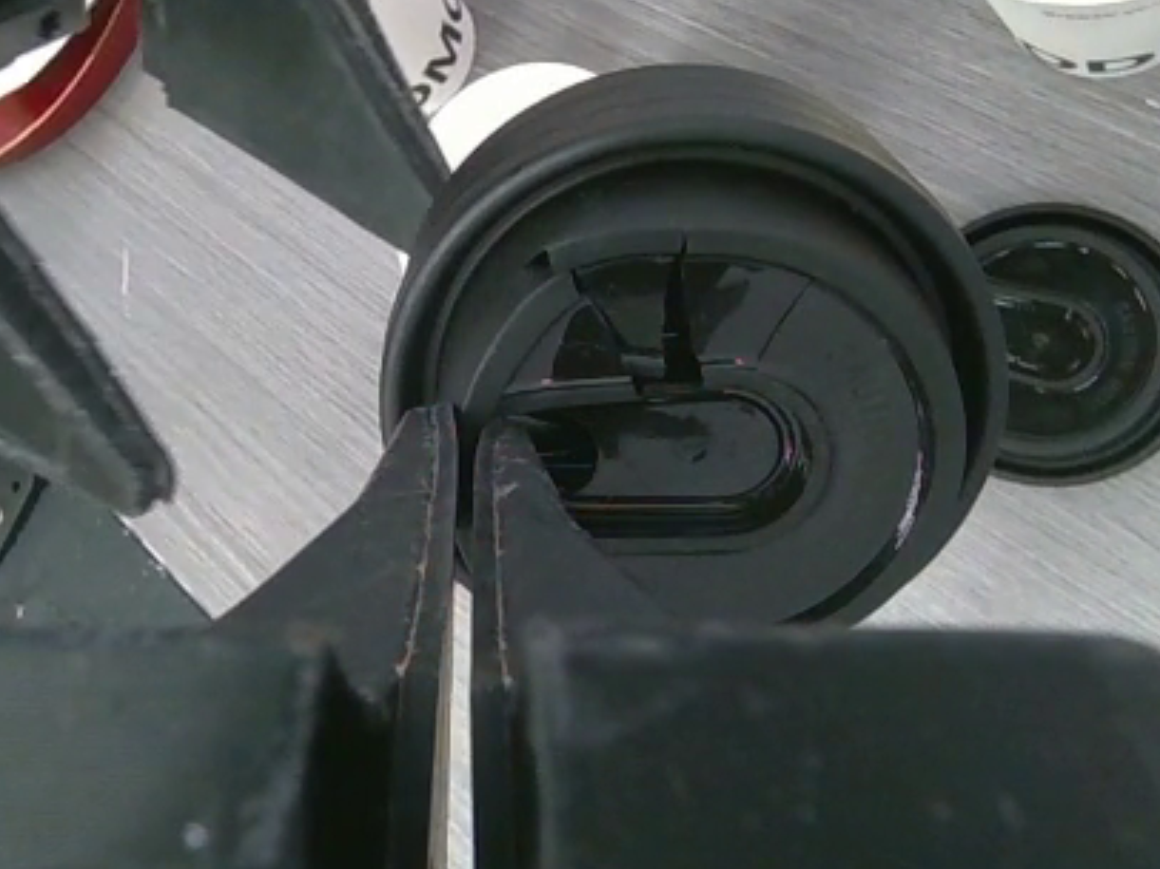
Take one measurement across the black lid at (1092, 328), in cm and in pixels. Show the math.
Physical size ≈ 8.2 cm
Edges: (1077, 208), (1111, 474)
Size in pixels = √((1111 - 1077)² + (474 - 208)²) = 268 px
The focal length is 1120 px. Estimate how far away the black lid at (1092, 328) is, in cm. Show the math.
Depth = focal length · physical size / size in pixels = 1120 · 8.2 / 268 = 34.3 cm
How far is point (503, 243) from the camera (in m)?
0.148
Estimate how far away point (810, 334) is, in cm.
14.1
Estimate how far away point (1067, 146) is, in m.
0.356
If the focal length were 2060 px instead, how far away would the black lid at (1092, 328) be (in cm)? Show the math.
Depth = focal length · physical size / size in pixels = 2060 · 8.2 / 268 = 63.0 cm
